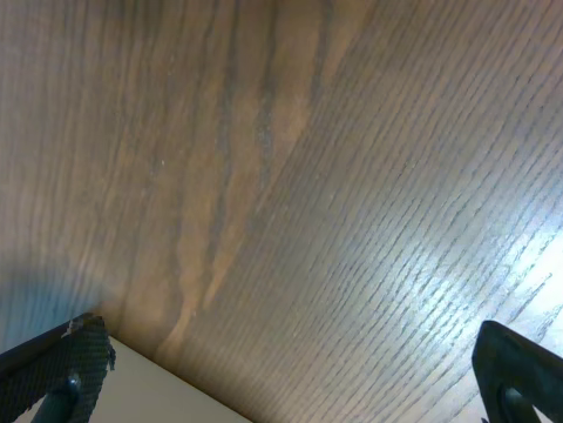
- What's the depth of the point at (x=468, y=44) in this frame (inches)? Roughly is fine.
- 6 inches
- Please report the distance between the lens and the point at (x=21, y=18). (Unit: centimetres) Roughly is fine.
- 20 centimetres
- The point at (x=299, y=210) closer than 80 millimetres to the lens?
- No
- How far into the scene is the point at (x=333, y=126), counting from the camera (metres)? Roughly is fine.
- 0.18 metres
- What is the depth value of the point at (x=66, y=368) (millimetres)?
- 81 millimetres
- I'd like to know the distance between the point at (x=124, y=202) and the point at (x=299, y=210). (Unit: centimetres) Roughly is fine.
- 11 centimetres
